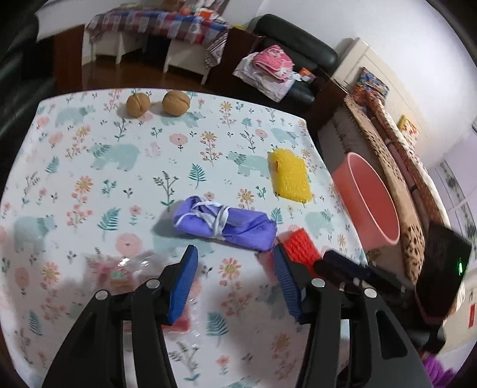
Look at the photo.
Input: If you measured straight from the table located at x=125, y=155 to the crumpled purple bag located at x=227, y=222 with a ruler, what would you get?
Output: 13.3 centimeters
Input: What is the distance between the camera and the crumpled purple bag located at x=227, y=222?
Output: 15.9 centimeters
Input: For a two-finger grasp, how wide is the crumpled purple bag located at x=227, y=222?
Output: 3.1 centimeters
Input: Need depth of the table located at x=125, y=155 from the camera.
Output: 17.0 centimeters
